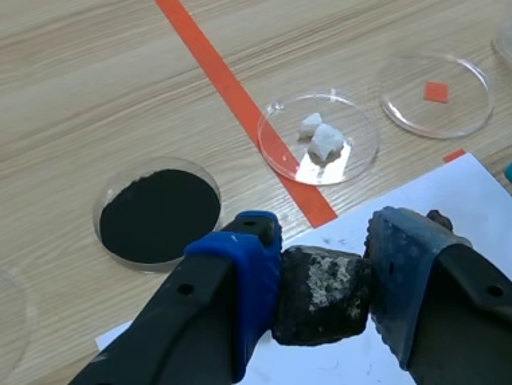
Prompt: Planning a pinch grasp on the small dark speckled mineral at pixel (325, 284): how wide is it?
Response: I'd estimate 22 mm.

